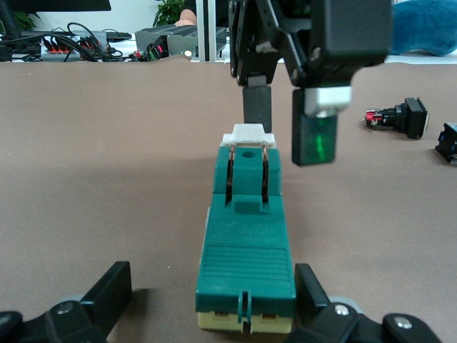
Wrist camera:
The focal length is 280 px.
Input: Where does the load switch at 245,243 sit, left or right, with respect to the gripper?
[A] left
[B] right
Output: [B]
